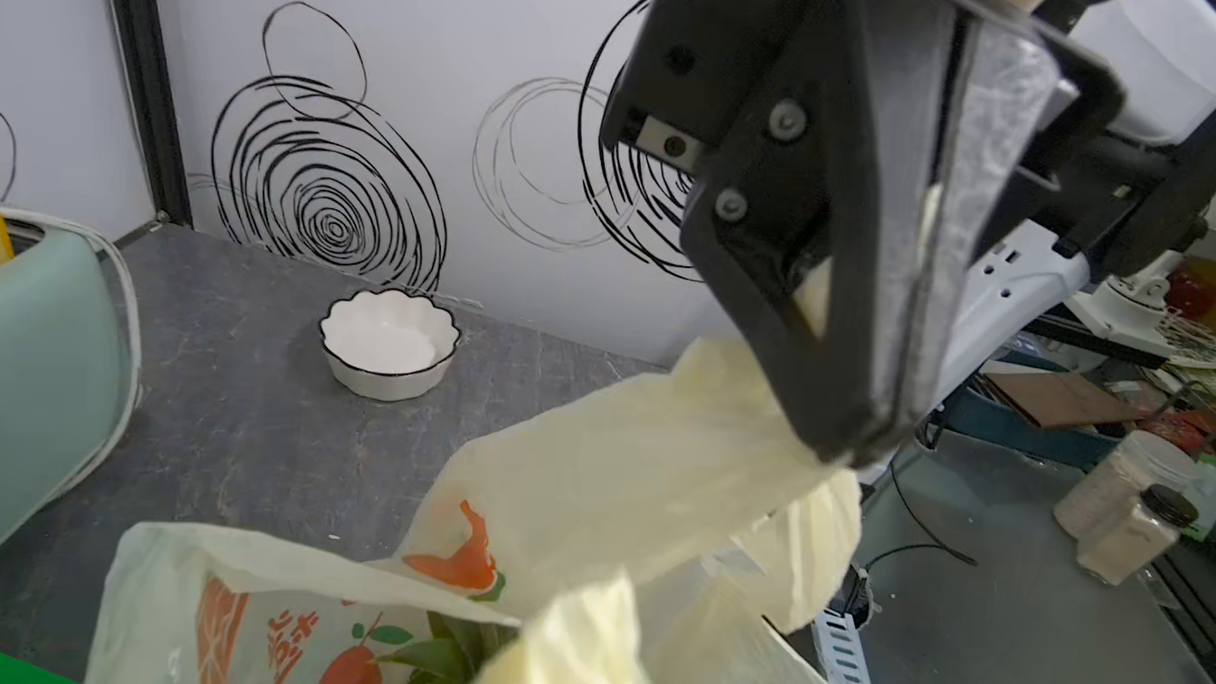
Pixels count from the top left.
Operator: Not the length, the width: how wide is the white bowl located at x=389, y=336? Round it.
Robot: Roughly 13 centimeters.
